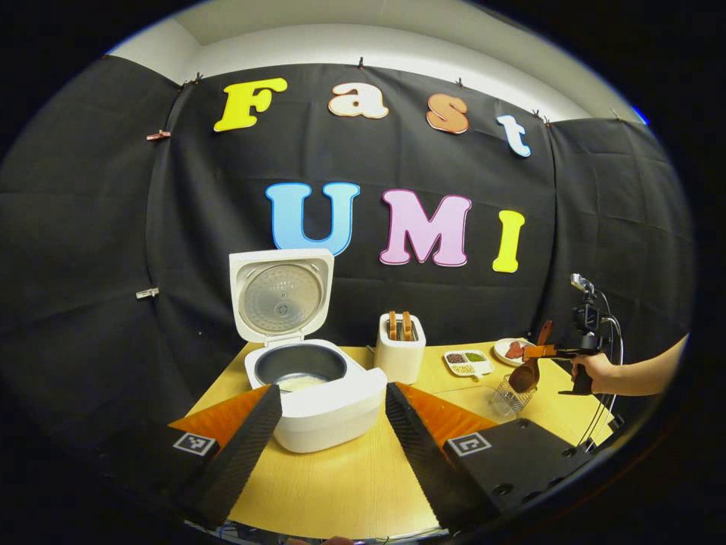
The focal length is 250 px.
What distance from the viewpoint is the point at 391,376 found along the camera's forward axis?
63.1 centimetres

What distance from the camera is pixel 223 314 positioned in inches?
33.34

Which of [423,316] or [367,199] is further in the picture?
[423,316]

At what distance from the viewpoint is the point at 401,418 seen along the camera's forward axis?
10.7 cm

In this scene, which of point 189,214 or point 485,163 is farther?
point 485,163

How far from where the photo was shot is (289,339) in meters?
0.584

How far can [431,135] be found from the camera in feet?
2.658

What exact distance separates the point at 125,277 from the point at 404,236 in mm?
1048

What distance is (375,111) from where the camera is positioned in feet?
2.514

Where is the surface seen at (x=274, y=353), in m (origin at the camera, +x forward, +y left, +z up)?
(0.523, 0.207, -0.223)

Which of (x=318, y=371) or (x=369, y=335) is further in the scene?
(x=369, y=335)

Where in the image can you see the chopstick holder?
(514, 397)

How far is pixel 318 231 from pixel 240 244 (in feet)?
0.966

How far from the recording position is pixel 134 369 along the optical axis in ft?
1.697

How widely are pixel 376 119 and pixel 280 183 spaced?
473 mm

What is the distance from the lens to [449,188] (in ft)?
2.829

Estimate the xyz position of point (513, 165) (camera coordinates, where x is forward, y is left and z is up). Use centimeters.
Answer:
(87.4, -73.2, 56.4)

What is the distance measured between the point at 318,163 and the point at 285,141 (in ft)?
0.553
